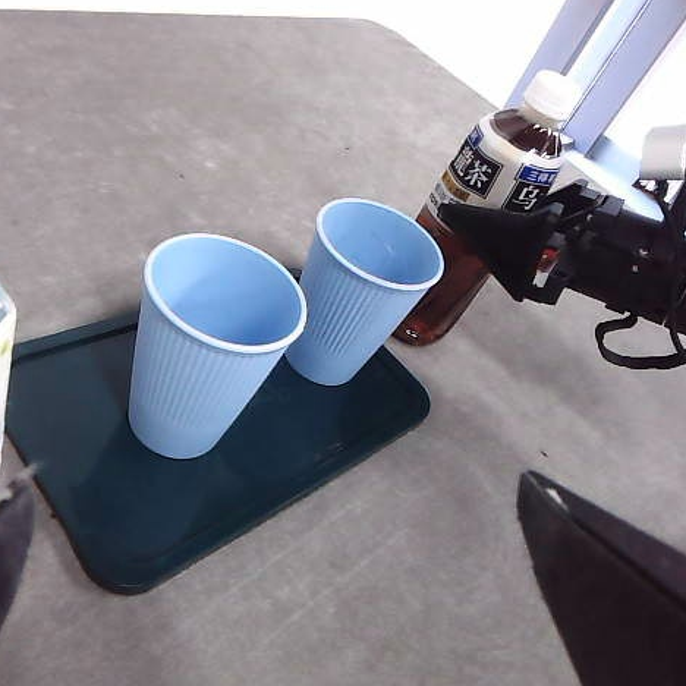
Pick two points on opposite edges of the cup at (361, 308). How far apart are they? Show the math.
Physical span ≈ 12.3 cm
Edges: (342, 383), (389, 208)
Apparent span = √((389 − 342)² + (383 − 208)²) = 181 px
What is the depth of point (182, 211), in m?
0.552
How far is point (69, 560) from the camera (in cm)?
32.5
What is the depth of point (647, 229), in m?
0.394
